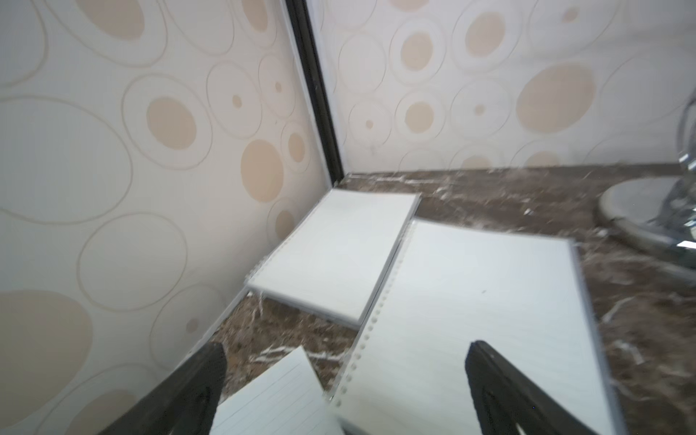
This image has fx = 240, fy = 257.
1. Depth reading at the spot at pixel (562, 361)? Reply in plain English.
Measured from the camera, the spot at pixel (562, 361) is 19cm away.
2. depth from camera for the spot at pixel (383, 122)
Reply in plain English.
The distance between the lens and the spot at pixel (383, 122) is 55cm.
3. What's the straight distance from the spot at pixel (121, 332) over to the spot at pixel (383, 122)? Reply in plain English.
As the crow flies, the spot at pixel (121, 332) to the spot at pixel (383, 122) is 54cm.
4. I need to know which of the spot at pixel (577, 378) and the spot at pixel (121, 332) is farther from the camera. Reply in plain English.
When the spot at pixel (577, 378) and the spot at pixel (121, 332) are compared by camera distance, the farther is the spot at pixel (121, 332).
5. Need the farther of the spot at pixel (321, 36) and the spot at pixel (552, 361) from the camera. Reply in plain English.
For the spot at pixel (321, 36) versus the spot at pixel (552, 361), the deeper object is the spot at pixel (321, 36).
